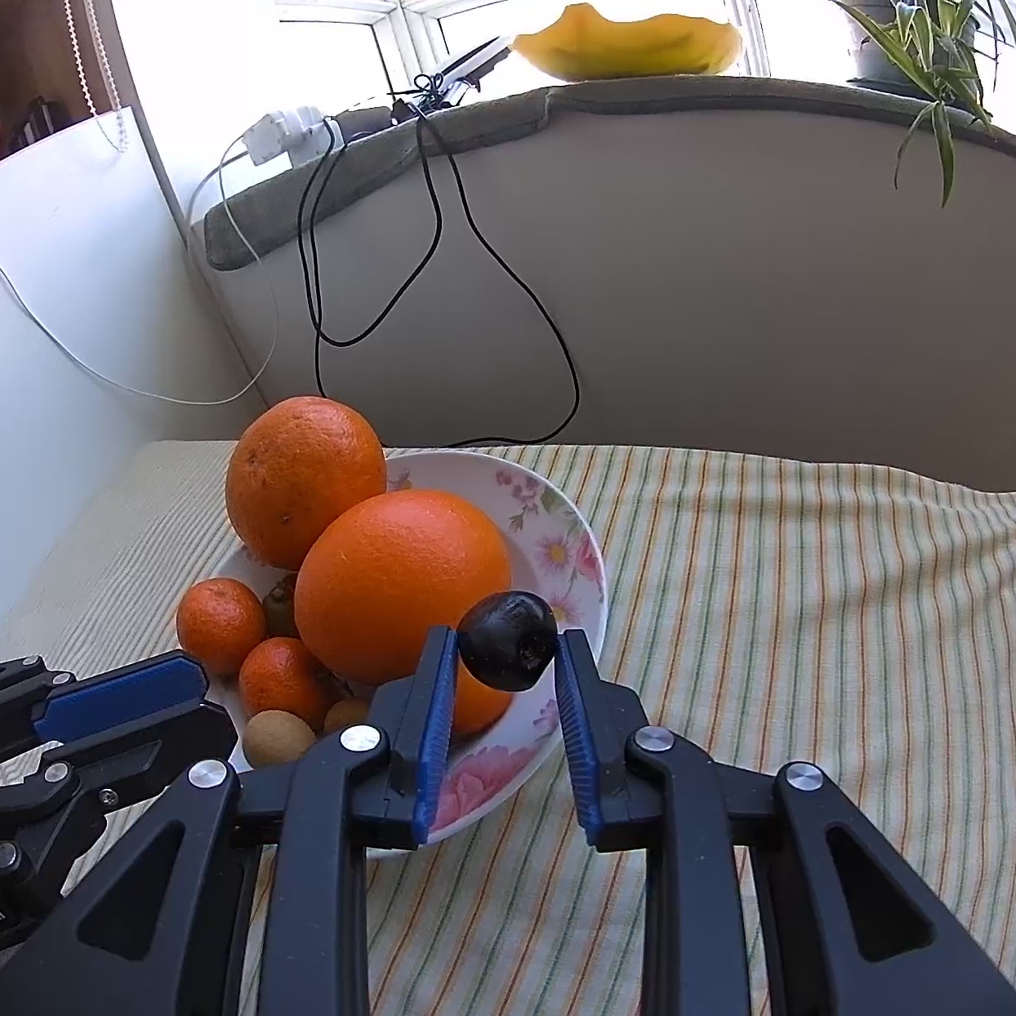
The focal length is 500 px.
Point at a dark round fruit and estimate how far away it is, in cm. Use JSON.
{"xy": [505, 642], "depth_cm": 11.2}
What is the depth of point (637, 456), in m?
0.240
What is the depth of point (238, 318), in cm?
50.7
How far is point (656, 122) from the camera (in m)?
0.254
